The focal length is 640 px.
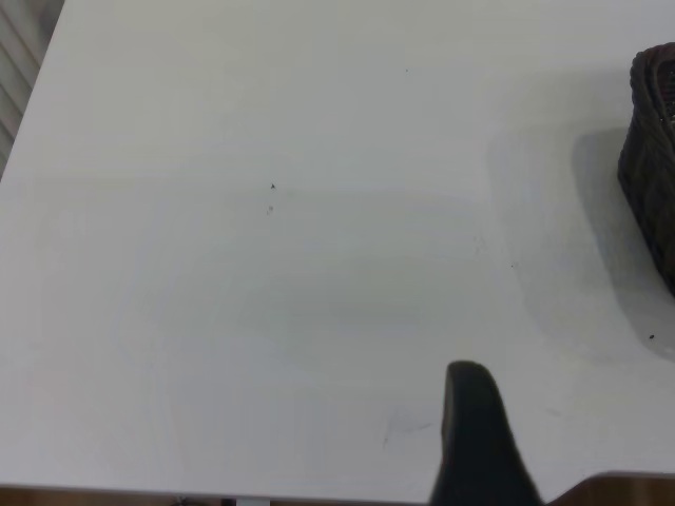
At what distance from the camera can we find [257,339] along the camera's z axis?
44.9cm

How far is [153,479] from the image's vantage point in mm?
406

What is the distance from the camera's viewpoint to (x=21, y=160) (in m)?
0.523

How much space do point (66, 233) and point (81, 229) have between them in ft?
0.036

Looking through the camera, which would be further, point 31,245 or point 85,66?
point 85,66

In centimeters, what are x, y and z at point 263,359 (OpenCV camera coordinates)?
(-5.6, 6.8, 44.2)

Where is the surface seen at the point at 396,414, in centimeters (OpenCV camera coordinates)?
(3.3, 10.1, 42.3)

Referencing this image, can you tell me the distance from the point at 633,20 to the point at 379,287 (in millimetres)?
360

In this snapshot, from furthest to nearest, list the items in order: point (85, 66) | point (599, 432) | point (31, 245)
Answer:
1. point (85, 66)
2. point (31, 245)
3. point (599, 432)

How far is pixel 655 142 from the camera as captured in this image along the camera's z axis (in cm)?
41.7

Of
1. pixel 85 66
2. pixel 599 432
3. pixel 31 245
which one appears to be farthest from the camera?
pixel 85 66

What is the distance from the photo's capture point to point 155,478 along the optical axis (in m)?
0.406

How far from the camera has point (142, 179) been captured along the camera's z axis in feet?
1.683

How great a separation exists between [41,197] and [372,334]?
27.9 centimetres

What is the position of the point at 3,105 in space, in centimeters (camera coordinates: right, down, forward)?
(-40.4, -18.4, 77.3)

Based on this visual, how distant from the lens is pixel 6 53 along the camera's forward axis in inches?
28.50

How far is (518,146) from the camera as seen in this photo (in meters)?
0.528

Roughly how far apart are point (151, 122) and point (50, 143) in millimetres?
82

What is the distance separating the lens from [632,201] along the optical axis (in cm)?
48.9

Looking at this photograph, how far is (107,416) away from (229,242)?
0.483ft

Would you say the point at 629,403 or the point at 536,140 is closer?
the point at 629,403

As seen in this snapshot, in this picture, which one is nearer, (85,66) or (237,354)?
(237,354)

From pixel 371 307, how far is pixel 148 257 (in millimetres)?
170
